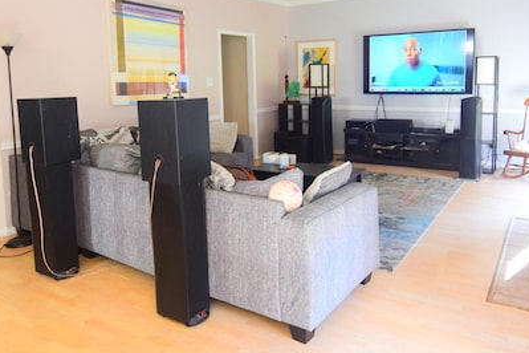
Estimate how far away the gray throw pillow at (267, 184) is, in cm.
245.9
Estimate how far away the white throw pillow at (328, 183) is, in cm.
259.9
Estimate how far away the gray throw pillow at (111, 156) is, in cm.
307.6
